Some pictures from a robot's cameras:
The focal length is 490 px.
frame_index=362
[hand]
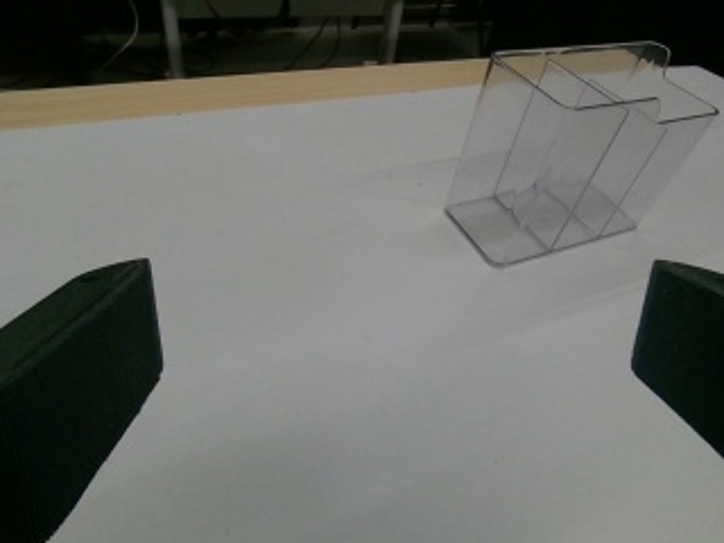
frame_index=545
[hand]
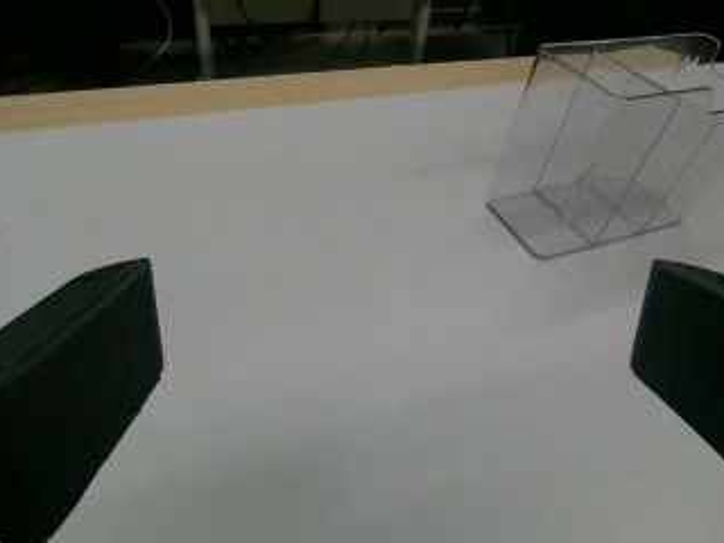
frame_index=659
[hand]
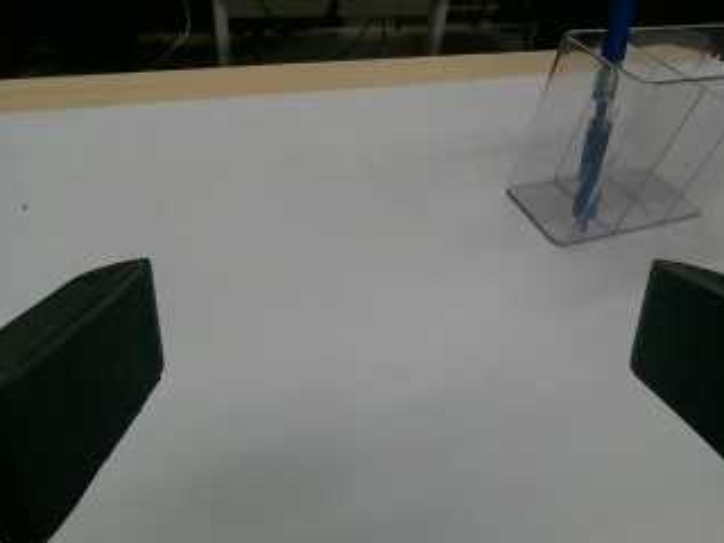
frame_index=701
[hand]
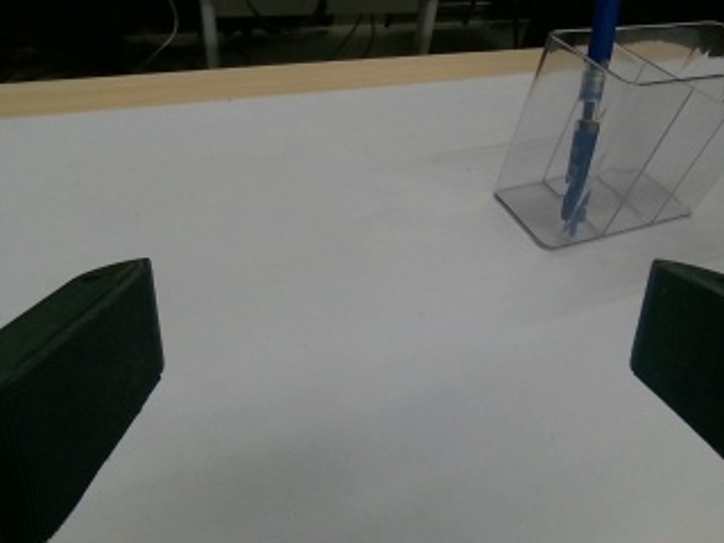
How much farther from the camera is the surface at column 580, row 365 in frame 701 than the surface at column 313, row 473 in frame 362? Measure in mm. 38 millimetres
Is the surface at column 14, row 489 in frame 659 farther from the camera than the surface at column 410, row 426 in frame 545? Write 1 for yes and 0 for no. 0
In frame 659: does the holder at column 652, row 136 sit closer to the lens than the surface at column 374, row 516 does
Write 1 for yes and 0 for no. 0
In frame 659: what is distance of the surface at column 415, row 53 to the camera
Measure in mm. around 1987 millimetres
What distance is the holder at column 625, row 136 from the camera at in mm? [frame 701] around 235 millimetres
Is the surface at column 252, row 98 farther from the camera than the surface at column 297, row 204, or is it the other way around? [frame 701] the surface at column 252, row 98
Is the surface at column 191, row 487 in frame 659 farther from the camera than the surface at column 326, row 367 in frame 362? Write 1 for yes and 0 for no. 0
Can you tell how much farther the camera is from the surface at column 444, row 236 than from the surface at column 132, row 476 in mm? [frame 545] around 114 millimetres
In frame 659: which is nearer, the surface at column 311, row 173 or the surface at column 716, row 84 the surface at column 716, row 84
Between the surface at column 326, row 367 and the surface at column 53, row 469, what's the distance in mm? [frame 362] around 166 millimetres
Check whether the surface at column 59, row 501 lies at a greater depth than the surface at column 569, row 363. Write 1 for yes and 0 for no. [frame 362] 0
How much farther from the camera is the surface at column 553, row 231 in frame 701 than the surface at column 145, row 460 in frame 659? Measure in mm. 105 millimetres
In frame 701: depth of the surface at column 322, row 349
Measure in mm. around 221 millimetres
